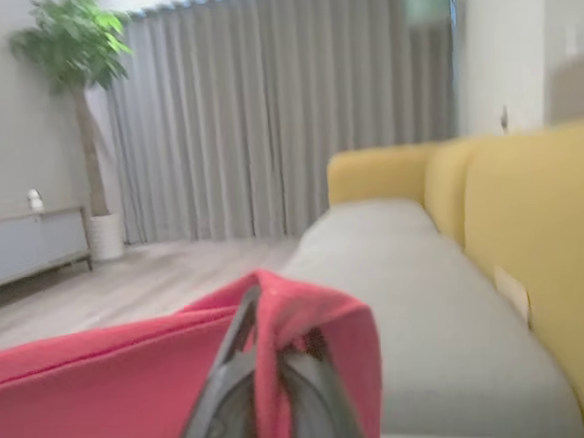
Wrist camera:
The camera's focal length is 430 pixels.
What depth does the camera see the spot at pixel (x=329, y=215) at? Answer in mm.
It's about 2357 mm away.
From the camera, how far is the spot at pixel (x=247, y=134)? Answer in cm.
It's roughly 392.0 cm from the lens.
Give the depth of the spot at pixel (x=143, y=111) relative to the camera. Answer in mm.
The depth is 4068 mm.
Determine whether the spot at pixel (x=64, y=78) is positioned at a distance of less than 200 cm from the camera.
no
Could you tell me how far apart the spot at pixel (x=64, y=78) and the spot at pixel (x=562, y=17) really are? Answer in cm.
My estimate is 308.1 cm.
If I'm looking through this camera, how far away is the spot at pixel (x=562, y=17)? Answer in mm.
Roughly 1625 mm from the viewpoint.
